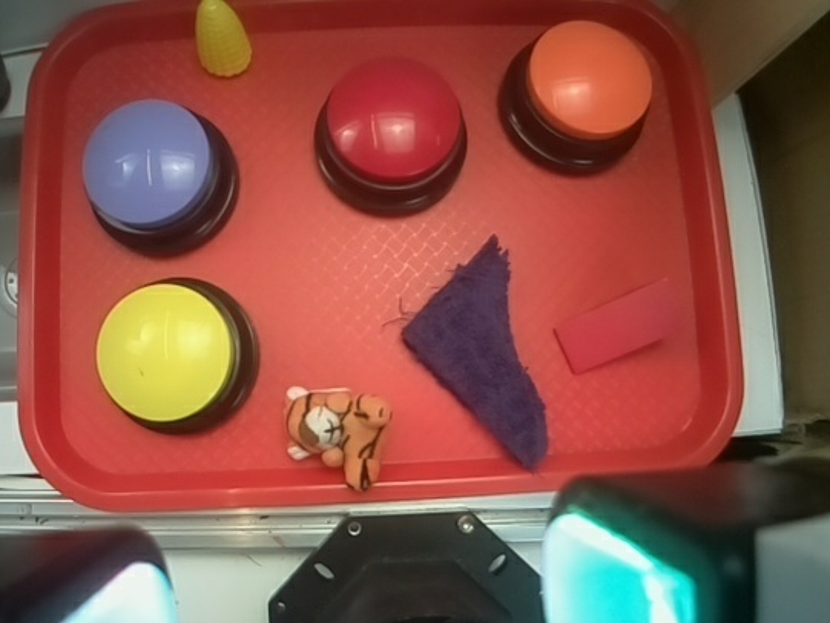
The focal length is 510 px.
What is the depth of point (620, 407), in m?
0.291
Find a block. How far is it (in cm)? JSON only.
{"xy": [617, 324], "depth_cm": 27.9}
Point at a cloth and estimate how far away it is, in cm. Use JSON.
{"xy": [480, 350], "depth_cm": 27.1}
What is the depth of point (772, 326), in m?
0.301
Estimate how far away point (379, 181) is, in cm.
26.7
